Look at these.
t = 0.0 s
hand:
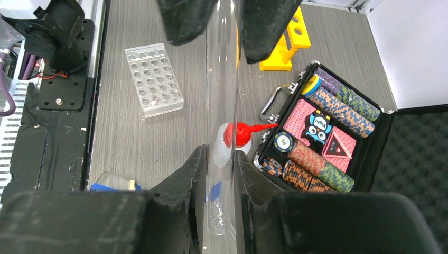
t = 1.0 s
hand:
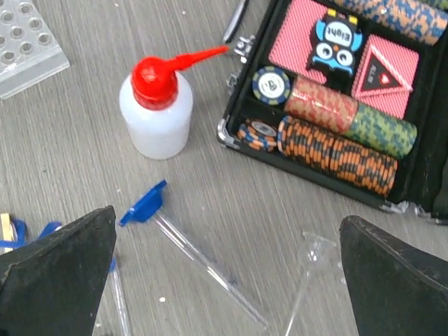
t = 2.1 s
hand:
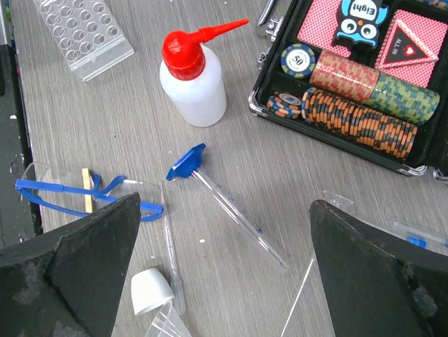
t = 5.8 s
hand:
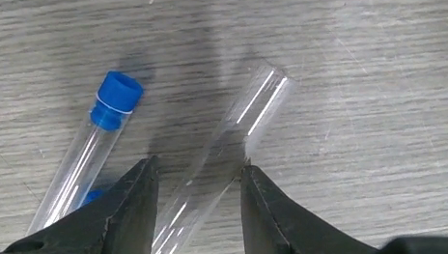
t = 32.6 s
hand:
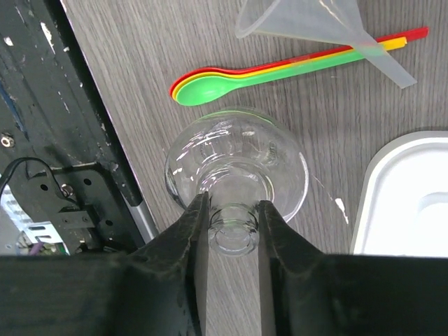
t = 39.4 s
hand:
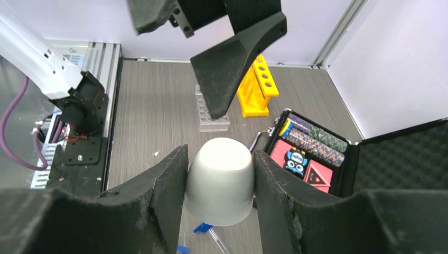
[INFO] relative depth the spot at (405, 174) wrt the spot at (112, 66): -20 cm
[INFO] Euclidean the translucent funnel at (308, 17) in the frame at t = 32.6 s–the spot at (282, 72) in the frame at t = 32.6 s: 3 cm
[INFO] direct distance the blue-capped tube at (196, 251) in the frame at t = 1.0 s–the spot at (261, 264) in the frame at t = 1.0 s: 7 cm
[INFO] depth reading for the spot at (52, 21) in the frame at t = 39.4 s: 63 cm
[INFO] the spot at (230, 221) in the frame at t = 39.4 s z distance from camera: 13 cm
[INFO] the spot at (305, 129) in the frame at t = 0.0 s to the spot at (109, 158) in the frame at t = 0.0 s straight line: 38 cm
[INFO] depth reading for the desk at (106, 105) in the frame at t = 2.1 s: 39 cm
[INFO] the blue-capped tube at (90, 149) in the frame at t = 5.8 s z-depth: 15 cm
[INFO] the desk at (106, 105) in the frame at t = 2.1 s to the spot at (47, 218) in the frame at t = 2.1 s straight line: 16 cm
